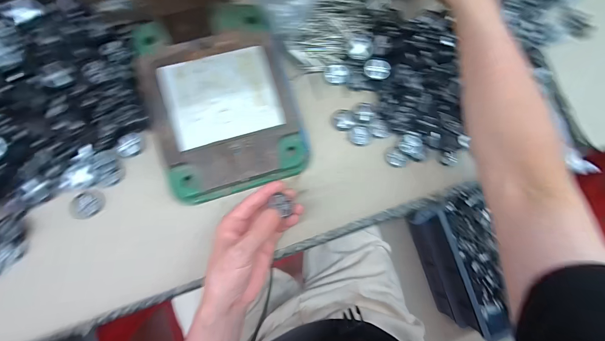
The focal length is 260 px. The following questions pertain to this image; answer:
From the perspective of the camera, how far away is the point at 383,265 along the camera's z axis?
1.572ft

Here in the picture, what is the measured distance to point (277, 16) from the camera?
1.037 feet

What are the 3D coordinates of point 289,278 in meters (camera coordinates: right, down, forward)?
(-0.025, 0.210, 0.510)

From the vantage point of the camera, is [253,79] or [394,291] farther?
[394,291]

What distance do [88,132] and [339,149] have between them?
0.949 ft

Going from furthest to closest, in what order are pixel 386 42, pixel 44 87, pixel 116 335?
pixel 116 335, pixel 386 42, pixel 44 87

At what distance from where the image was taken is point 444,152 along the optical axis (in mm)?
355

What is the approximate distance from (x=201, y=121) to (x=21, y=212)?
0.718 ft

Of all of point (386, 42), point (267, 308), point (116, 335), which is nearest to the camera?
point (386, 42)

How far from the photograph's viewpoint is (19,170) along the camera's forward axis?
10.91 inches

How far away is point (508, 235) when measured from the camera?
25.0 centimetres

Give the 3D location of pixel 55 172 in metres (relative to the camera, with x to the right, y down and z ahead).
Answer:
(-0.272, 0.002, 0.289)

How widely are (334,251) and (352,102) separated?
297 millimetres

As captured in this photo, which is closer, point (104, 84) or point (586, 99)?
point (104, 84)

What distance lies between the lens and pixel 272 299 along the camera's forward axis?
0.468 m

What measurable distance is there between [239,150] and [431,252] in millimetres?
911

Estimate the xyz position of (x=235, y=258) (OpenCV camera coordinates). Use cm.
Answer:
(-6.2, 8.1, 24.2)

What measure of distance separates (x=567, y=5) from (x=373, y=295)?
52.6 cm

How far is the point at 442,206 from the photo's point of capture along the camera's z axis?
853 millimetres

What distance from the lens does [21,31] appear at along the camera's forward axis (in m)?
0.277

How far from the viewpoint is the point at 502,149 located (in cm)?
26.1

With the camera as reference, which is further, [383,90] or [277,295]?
[277,295]

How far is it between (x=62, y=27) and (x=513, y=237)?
0.506 m
